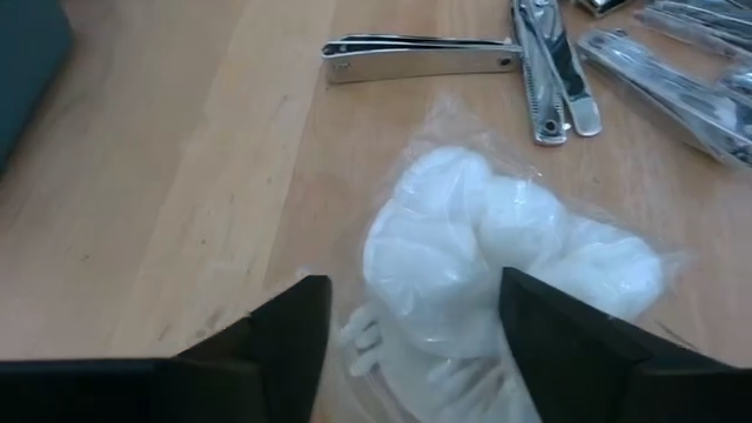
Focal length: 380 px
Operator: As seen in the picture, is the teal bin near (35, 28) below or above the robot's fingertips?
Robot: In the picture, the teal bin near (35, 28) is above the robot's fingertips.
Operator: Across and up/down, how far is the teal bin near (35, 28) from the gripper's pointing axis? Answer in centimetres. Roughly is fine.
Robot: Move 15 cm left and 7 cm up.
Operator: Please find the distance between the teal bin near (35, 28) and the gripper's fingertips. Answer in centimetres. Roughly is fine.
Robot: 18 cm away.
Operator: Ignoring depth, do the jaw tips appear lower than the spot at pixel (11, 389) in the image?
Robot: No.
